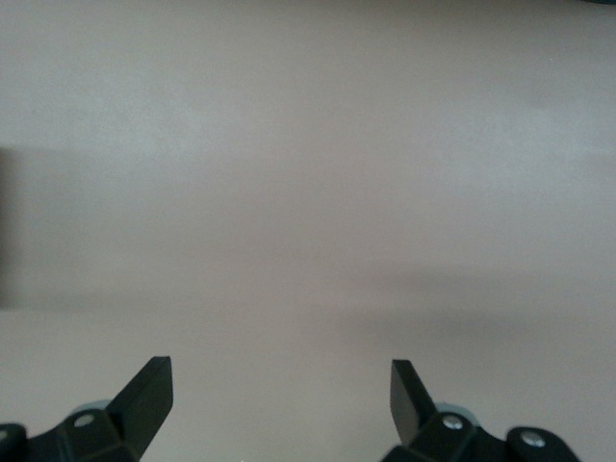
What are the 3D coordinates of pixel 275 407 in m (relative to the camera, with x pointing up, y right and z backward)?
(-0.289, -0.057, -0.612)

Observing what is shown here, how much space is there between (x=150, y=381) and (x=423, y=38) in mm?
585

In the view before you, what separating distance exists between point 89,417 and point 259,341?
1.656ft

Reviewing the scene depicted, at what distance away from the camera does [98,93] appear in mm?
540

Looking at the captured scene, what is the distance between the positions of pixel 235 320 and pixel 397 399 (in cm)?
47.8

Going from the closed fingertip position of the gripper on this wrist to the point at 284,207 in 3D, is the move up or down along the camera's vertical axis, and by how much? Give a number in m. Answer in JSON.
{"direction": "up", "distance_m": 0.098}

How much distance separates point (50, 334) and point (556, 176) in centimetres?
83.6

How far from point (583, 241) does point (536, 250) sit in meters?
0.079

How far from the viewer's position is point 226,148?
0.558 m

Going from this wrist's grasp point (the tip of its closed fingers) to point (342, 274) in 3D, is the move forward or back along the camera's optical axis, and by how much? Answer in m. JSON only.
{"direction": "forward", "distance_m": 0.425}

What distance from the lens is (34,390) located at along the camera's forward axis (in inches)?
23.26

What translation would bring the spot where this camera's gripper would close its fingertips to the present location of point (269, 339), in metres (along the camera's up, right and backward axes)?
(-0.112, -0.054, -0.433)

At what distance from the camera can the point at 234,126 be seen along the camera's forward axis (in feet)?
1.818

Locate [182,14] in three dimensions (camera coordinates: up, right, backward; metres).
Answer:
(0.313, -0.184, -0.531)

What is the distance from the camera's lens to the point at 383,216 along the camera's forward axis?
1.902 ft

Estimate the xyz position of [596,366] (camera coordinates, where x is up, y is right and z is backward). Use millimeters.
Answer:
(-227, 484, -625)

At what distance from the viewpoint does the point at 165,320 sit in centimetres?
58.7

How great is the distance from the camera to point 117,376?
1.951 ft

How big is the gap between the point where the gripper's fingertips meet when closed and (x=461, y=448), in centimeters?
8.5

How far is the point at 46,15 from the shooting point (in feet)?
1.721

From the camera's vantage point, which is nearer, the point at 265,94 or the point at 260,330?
the point at 265,94

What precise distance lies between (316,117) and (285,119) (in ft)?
0.151

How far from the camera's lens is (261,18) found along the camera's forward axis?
53.6 cm

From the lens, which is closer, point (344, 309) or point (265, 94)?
point (265, 94)

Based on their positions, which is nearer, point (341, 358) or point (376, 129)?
point (376, 129)
